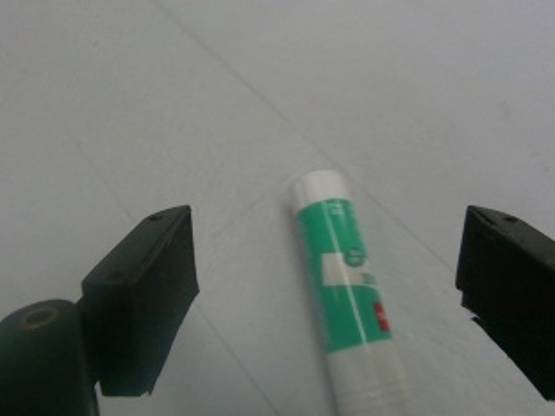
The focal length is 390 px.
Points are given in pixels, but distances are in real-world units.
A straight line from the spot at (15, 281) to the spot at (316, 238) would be 14 centimeters long.
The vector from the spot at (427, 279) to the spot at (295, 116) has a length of 10 centimeters.
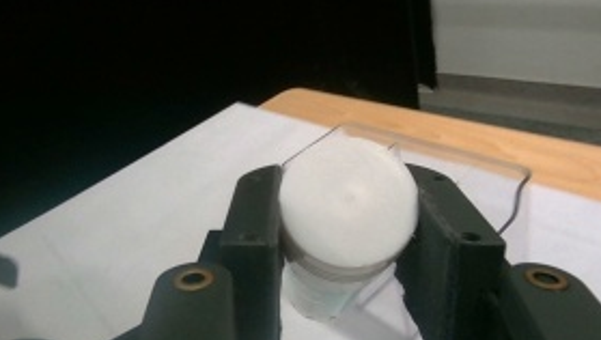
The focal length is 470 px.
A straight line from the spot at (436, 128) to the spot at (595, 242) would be 24 centimeters long.
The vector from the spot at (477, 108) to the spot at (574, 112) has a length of 35 centimeters.
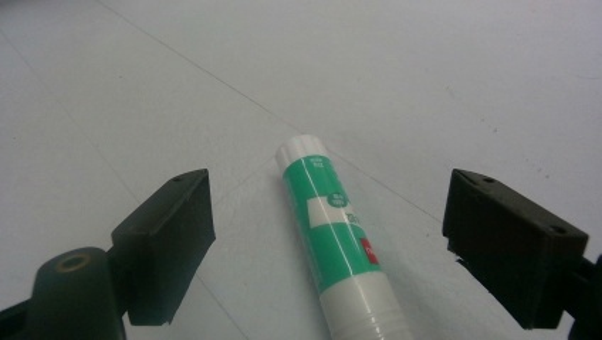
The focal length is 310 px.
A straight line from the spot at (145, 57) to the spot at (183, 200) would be 22 centimeters long.
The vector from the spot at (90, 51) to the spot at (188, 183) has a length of 26 centimeters.
